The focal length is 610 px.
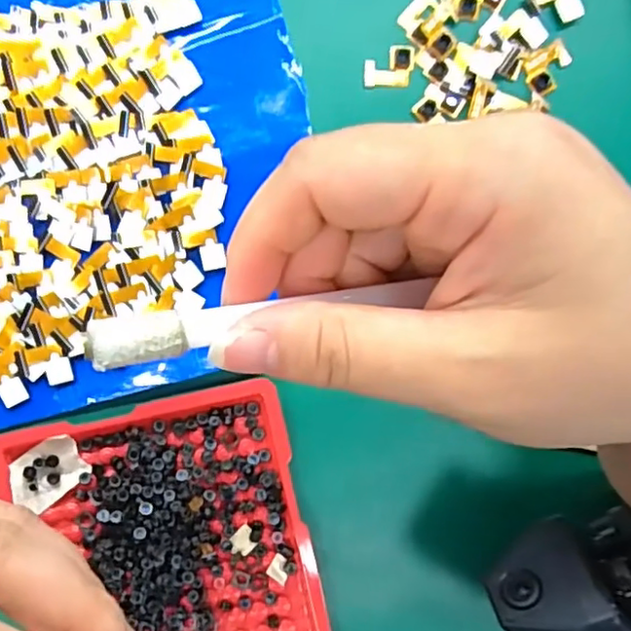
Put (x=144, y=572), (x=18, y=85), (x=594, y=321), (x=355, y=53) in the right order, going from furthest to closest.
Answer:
(x=355, y=53) → (x=18, y=85) → (x=144, y=572) → (x=594, y=321)

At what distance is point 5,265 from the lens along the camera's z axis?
205 millimetres

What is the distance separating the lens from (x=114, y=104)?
0.220 metres

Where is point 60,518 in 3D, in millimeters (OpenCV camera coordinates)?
(-88, 70, 196)

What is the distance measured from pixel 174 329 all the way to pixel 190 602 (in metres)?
0.116

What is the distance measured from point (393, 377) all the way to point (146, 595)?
0.414 ft

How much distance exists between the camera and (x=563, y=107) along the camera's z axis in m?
0.285

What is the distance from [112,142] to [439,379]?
153mm

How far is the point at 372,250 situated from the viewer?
0.162 meters

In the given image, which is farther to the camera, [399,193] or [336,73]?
[336,73]

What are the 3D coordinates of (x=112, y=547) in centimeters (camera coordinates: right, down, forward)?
(-6.8, 7.8, 19.3)

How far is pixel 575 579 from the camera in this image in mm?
171

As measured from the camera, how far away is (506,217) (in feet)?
0.398

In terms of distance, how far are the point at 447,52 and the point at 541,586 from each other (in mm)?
184

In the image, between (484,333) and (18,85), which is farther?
(18,85)

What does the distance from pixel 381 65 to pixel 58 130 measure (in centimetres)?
11.8

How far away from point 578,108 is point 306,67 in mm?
121

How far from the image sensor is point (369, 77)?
0.238m

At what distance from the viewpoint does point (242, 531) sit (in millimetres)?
205

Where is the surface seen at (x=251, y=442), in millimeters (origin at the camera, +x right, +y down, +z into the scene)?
(-23, 45, 212)

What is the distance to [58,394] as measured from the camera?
203 mm

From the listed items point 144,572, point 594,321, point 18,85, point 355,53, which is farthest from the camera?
point 355,53

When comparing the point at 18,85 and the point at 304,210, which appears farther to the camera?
the point at 18,85
